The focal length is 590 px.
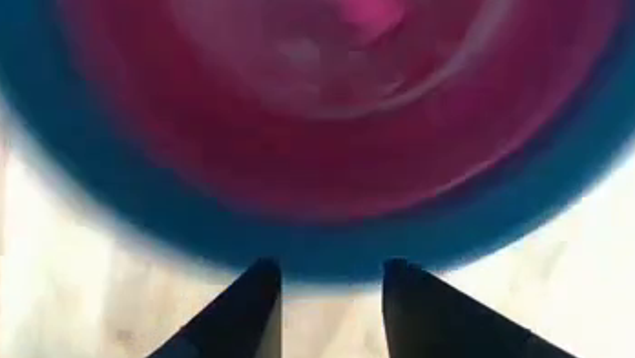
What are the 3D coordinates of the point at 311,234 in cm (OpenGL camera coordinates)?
(-0.3, -2.2, -23.4)

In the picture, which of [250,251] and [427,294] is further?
[250,251]

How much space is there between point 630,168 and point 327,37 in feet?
0.466

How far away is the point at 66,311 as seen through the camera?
28.9 cm

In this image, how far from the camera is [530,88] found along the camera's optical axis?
234 millimetres

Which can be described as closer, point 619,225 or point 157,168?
point 157,168

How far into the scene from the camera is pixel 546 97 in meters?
0.234

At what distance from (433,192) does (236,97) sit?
3.40 inches

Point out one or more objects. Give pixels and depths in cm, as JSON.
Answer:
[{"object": "magenta bowl", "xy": [353, 48], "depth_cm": 22.9}]

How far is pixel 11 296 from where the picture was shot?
285 millimetres

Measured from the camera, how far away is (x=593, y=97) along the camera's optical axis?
23.5 centimetres

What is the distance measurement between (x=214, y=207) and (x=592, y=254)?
0.173 m

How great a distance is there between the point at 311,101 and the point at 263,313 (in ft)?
0.535

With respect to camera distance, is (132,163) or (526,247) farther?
(526,247)

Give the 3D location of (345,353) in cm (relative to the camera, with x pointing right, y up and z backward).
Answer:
(1.4, -8.8, -30.2)

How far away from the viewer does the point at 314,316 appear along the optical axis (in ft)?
0.958

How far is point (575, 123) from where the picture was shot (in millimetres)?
237

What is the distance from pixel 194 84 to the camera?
0.227 meters
